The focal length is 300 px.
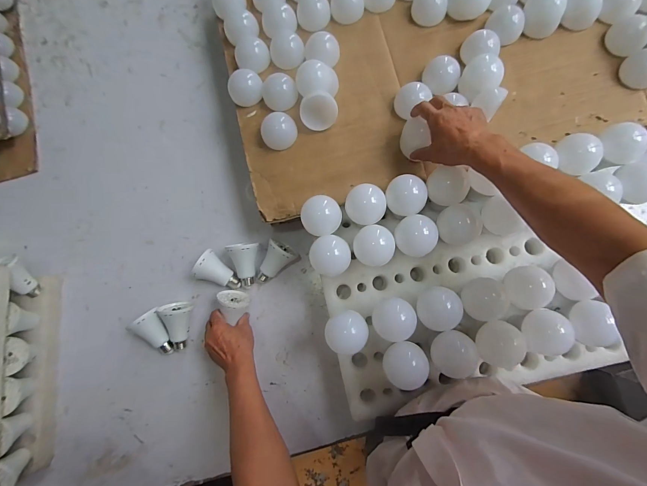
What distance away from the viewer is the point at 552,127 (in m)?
0.53

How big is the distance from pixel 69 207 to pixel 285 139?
503mm

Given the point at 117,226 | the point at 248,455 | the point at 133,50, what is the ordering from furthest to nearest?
the point at 133,50 > the point at 117,226 > the point at 248,455

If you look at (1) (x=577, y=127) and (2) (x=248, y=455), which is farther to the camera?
(1) (x=577, y=127)

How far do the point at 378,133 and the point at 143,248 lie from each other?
21.23 inches

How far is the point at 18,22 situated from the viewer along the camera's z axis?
30.96 inches

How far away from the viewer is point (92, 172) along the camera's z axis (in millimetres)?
681

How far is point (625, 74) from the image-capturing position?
0.53m

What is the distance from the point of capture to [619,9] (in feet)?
1.76

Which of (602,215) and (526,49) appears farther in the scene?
(526,49)

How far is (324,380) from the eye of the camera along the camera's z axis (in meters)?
0.58

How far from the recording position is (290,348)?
0.60 m

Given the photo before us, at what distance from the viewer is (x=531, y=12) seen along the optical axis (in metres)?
0.54

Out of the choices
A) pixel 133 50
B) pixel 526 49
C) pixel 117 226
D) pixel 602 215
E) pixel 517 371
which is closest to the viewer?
pixel 602 215

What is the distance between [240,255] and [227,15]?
46.9 centimetres

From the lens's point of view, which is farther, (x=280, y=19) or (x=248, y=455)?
(x=280, y=19)

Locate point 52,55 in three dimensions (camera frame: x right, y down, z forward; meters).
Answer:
(-0.663, -0.458, 0.760)

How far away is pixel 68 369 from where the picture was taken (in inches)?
24.27

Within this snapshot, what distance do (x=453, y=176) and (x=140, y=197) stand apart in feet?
2.09

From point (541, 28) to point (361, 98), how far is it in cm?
35.5

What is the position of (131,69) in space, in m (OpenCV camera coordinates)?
(-0.461, -0.418, 0.742)

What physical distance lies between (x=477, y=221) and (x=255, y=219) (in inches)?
16.42

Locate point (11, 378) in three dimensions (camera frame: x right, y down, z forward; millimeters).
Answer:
(-547, 237, 540)
